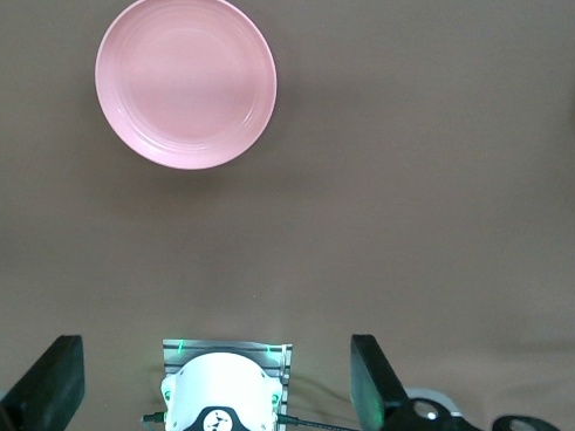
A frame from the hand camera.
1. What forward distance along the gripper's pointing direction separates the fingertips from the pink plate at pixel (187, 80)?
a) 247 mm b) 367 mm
b
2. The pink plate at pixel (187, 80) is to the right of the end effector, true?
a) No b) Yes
a
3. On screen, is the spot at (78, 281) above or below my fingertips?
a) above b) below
a
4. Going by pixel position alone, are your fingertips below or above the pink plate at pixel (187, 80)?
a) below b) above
a
